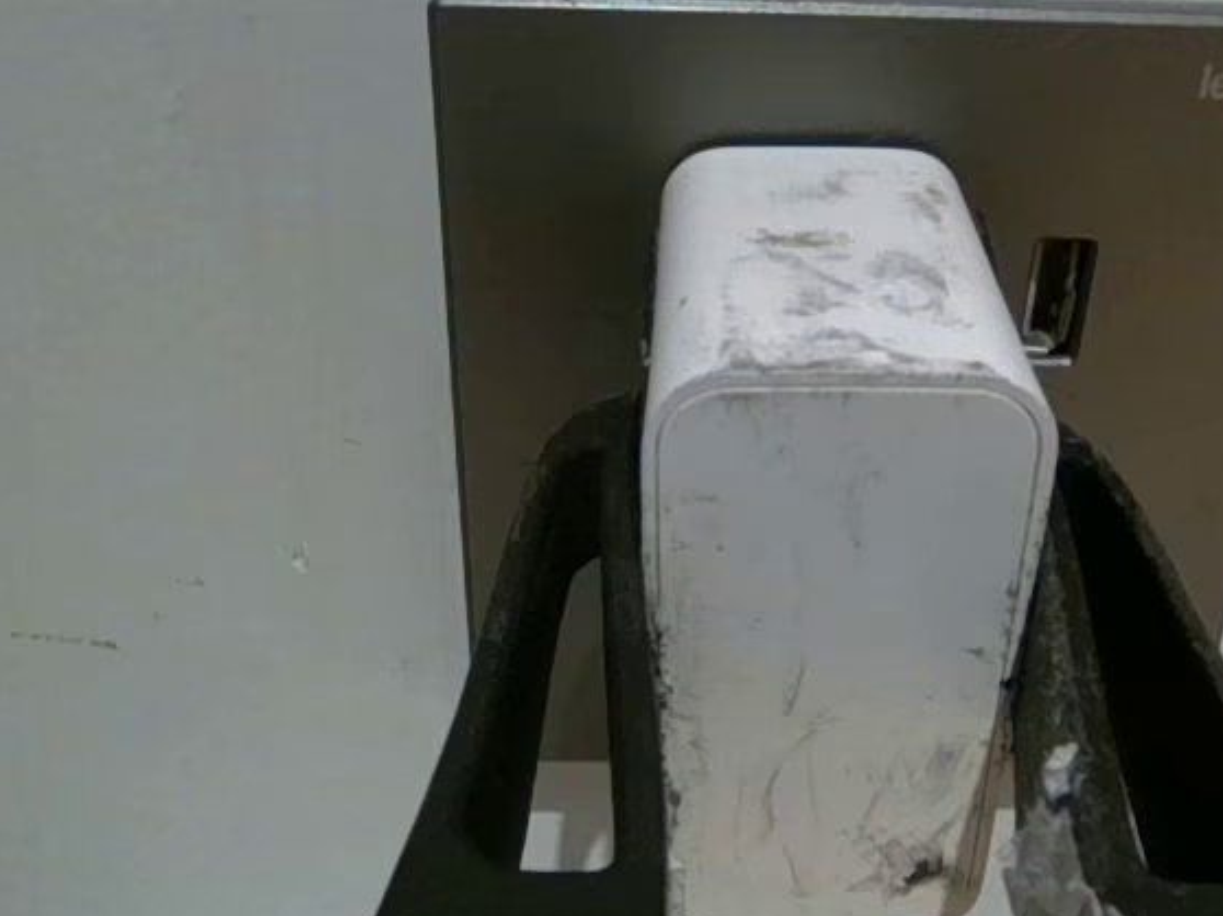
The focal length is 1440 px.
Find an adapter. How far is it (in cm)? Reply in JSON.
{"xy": [847, 579], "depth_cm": 10.7}
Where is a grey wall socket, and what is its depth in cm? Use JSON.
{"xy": [901, 117], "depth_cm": 13.3}
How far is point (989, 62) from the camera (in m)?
0.131
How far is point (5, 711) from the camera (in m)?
0.174
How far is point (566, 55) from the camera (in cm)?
12.9
